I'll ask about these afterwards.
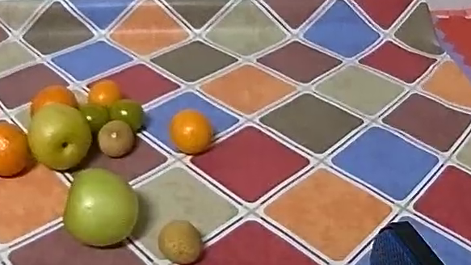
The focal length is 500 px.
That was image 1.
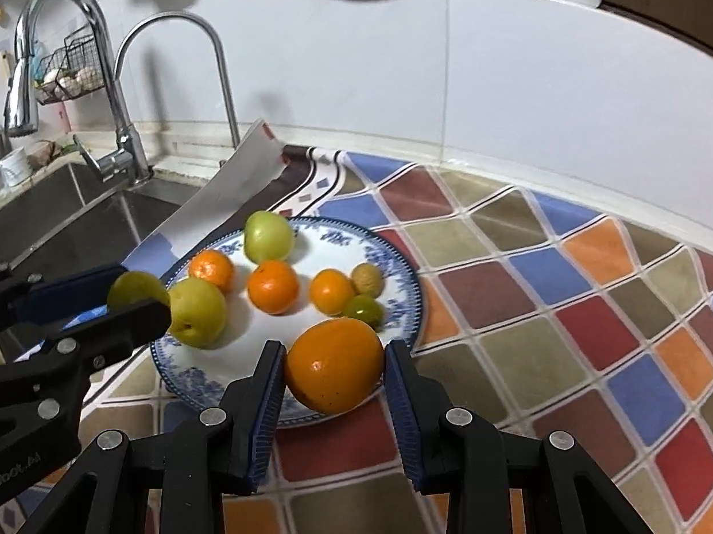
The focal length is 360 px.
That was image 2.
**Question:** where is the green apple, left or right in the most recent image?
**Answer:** Left.

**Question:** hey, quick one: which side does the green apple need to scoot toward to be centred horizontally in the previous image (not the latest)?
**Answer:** Right.

